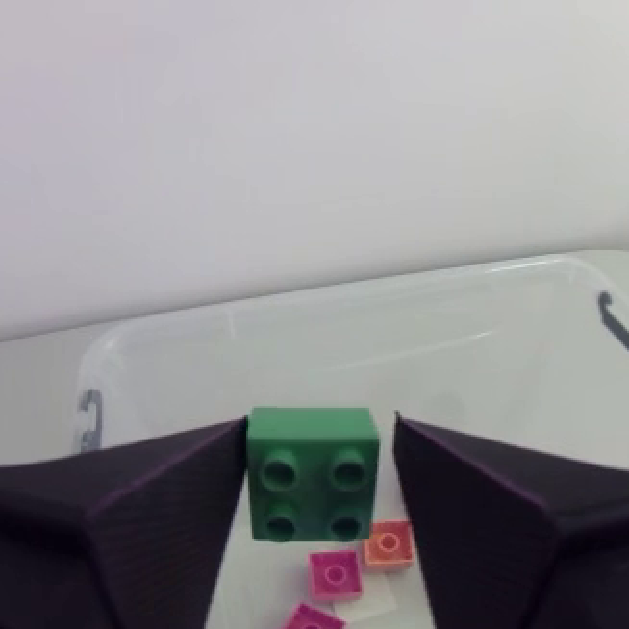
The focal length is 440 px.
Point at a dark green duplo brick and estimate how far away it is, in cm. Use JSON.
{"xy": [310, 443], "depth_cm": 9.5}
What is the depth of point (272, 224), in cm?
46.0
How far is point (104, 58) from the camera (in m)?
0.306
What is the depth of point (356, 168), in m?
0.444
